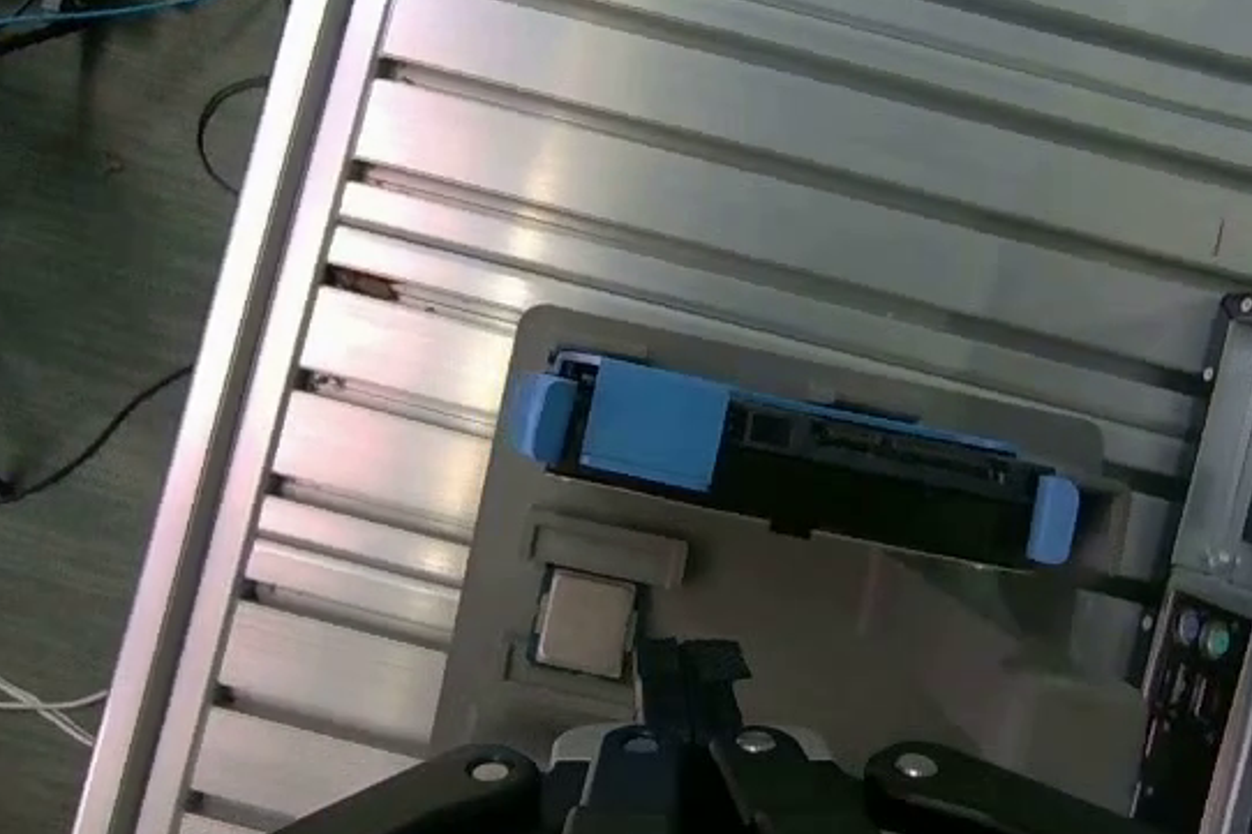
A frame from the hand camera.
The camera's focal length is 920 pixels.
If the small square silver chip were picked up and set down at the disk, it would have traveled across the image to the right.
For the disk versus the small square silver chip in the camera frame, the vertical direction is up.
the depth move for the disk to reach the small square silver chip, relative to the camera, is farther
